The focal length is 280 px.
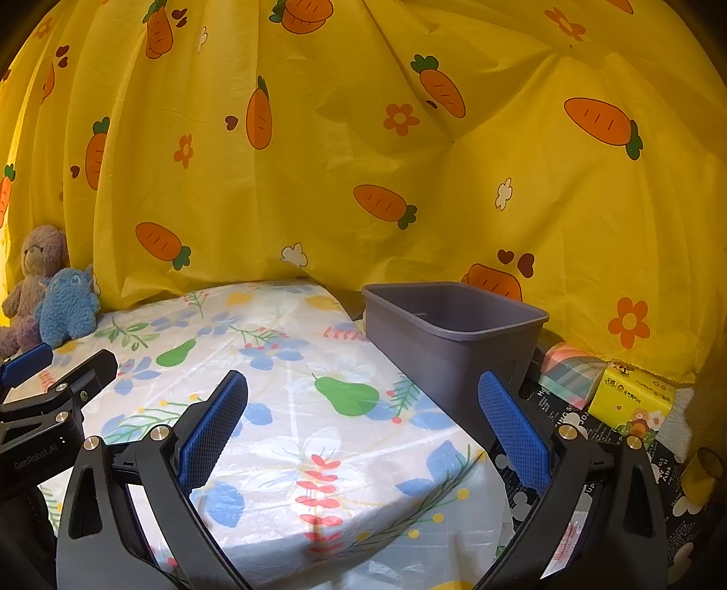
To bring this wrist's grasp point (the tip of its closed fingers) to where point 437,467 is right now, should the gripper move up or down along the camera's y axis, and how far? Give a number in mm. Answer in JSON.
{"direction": "down", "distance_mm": 116}

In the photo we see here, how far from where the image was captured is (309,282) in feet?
2.125

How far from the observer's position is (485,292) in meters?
0.487

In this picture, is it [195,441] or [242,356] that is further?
[242,356]

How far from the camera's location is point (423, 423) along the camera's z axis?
266 mm

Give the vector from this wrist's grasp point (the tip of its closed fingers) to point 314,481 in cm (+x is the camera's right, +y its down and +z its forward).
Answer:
(-4.1, 12.2, 7.1)

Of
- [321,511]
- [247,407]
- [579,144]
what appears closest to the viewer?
[321,511]

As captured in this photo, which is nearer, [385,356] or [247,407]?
[247,407]

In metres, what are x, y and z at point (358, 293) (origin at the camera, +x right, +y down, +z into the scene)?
(-0.007, -0.009, 0.710)

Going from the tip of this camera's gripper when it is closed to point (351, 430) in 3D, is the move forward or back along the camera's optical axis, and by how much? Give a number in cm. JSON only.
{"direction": "forward", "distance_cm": 13.2}

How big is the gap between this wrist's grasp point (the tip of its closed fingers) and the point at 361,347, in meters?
0.288

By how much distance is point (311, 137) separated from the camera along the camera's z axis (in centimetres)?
58.3

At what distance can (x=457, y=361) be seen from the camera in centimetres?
28.2

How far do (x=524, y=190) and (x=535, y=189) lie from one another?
2.8 centimetres

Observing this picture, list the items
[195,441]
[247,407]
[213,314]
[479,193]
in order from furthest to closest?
[479,193], [213,314], [247,407], [195,441]

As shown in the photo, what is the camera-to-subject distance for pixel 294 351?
0.403 metres

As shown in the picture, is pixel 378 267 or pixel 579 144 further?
pixel 378 267

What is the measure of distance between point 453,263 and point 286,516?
0.652 metres

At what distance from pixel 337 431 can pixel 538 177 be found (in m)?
0.534

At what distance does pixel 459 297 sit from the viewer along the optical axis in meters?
0.534

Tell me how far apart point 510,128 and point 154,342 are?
815 millimetres

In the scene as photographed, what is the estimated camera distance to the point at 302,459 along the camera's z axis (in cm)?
22.3

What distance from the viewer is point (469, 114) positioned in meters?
0.498

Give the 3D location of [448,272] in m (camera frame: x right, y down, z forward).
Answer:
(0.227, -0.063, 0.705)

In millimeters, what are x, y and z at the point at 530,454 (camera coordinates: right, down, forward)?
(51, 47, 63)

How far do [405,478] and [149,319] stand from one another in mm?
584

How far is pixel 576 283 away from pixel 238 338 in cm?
60.3
